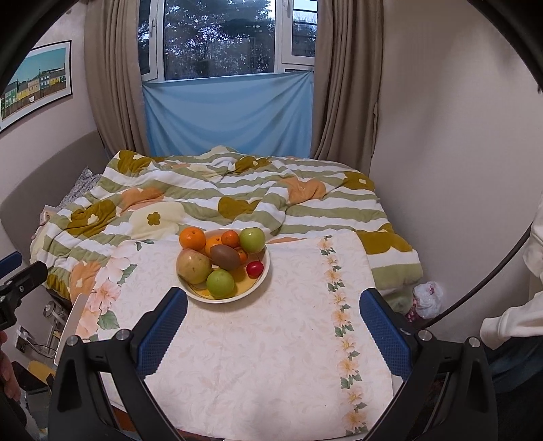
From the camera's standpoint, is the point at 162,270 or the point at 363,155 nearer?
the point at 162,270

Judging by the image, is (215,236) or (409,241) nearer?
(215,236)

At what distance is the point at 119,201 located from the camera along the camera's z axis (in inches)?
34.37

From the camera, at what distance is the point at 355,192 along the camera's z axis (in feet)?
3.346

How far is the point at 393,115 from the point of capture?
0.929 metres

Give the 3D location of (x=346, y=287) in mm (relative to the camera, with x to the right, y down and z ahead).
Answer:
(156, 116, 409)

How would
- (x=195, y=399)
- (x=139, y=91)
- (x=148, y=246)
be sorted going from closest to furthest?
(x=195, y=399)
(x=148, y=246)
(x=139, y=91)

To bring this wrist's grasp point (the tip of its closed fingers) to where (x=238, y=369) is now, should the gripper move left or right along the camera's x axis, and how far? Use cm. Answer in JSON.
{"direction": "left", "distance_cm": 5.5}

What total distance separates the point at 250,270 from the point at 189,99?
4.887 ft

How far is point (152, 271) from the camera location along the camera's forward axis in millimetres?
424

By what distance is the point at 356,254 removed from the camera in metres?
0.466

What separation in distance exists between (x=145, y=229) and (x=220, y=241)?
0.570 metres

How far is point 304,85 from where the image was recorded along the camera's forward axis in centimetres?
122.4

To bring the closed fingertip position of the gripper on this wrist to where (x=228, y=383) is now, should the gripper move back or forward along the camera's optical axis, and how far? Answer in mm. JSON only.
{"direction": "forward", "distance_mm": 134}

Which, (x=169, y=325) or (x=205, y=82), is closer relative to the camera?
(x=169, y=325)

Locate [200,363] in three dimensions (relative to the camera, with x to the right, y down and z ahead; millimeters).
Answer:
(-120, 222, 285)

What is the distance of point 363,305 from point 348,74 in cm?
144.5

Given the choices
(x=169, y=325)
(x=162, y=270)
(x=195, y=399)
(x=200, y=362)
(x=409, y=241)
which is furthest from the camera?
(x=409, y=241)

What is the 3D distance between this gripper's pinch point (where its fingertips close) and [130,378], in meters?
0.099

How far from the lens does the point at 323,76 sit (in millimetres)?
1028

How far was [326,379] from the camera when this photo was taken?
0.880ft

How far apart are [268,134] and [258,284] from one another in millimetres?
1391

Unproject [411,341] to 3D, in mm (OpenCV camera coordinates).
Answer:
(56, 44, 60)

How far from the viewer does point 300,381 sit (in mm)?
269

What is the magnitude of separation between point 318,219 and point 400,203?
1.729 ft

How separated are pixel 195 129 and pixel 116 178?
745 millimetres

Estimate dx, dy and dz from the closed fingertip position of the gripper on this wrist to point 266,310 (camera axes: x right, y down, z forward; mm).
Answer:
(-12, 110, 242)
